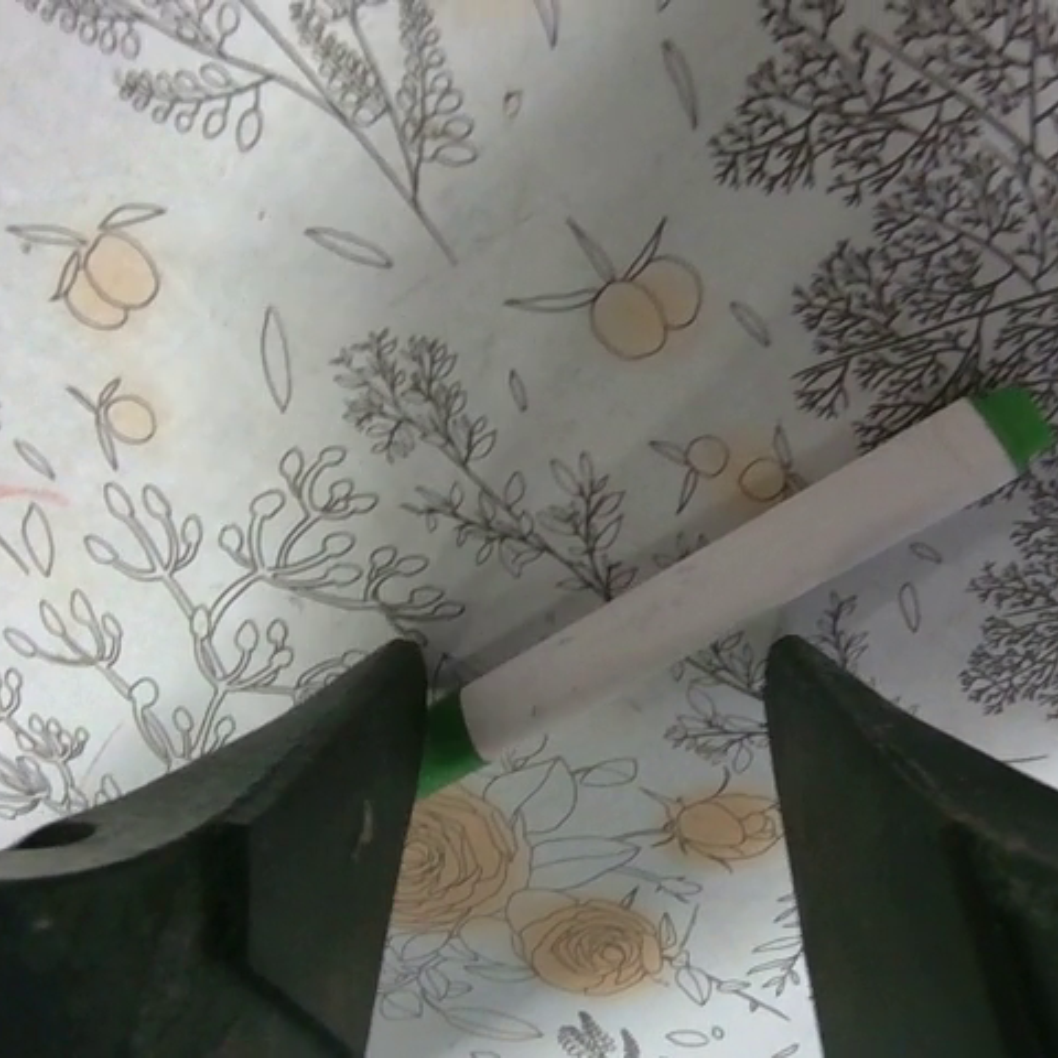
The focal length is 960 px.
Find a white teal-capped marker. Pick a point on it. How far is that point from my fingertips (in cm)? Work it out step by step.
Where the fingertips would meet: pixel (592, 657), depth ≈ 14.9 cm
White teal-capped marker: pixel (968, 450), depth ≈ 12.9 cm
Ahead = object depth - fingertip depth = 12.9 - 14.9 = -2.0 cm
Right of the fingertips ≈ 5.1 cm
Down from the fingertips ≈ -3.0 cm
Straight-line distance = √(ahead² + right² + down²) = √((-2.0)² + 5.1² + (-3.0)²) = 6.2 cm
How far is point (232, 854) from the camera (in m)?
0.073
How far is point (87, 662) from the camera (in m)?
0.150
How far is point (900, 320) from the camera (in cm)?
12.7
